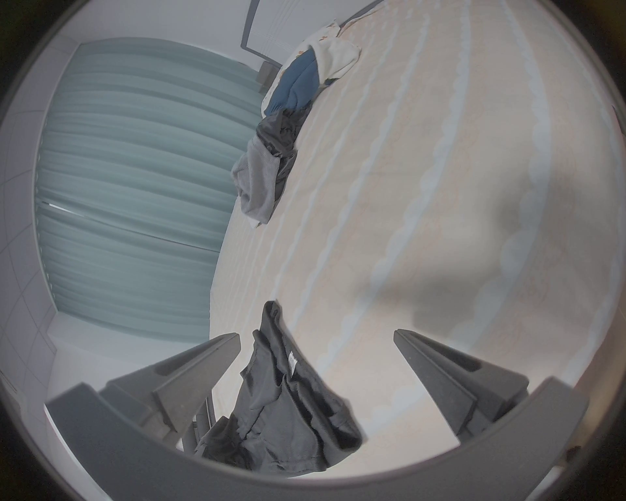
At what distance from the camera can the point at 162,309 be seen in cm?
154.5

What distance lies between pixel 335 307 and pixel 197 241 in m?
1.711

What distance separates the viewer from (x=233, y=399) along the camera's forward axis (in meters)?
0.388

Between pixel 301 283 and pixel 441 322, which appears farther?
pixel 301 283

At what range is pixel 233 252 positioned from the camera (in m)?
0.697

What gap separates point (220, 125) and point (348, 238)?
1.560m

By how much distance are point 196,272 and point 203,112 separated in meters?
1.508

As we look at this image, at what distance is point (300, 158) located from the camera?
1.054ft

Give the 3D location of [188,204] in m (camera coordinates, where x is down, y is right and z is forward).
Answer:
(-0.411, -1.094, 1.256)

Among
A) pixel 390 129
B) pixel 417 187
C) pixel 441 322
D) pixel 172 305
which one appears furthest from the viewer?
pixel 172 305

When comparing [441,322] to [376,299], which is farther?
[376,299]

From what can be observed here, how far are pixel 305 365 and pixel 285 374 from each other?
31mm

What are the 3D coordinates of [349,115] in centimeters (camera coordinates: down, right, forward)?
(-20.5, 5.5, 21.1)

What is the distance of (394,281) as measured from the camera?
0.118 m

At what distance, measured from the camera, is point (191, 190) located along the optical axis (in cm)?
121.6

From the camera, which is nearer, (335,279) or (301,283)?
(335,279)

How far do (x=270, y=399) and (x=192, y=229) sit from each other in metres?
1.630

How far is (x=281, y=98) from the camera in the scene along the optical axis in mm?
331

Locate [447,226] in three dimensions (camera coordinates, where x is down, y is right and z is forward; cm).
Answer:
(-1.6, 8.9, 9.3)

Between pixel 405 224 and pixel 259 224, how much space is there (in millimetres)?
388

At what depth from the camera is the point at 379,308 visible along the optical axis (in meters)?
0.123

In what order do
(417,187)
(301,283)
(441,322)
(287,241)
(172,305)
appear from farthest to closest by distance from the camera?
(172,305), (287,241), (301,283), (417,187), (441,322)

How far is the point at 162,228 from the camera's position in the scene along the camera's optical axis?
1231 millimetres
